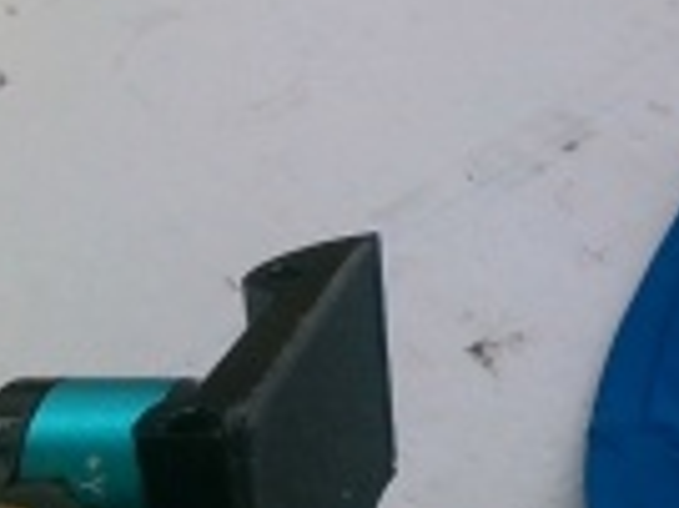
distance from camera to point 319,52? Tell me briefly.
Answer: About 31.9 cm from the camera.
What's the distance to point 228,82 from the camera position? Answer in a sentence.
Answer: Point 228,82 sits about 31.0 cm away.
Is point 284,32 more than 24 cm from where the picture was taken? Answer yes or no.
Answer: yes
Estimate depth: point 98,218. Tell me briefly.
Answer: Estimated at 27.2 cm.
What's the length of the vector from point 98,218 to point 284,32? Answer in a sentence.
Answer: My estimate is 8.7 cm.
Tell me the distance from the viewpoint to point 621,314. Answer in a sentence.
Answer: That's 24.0 cm.
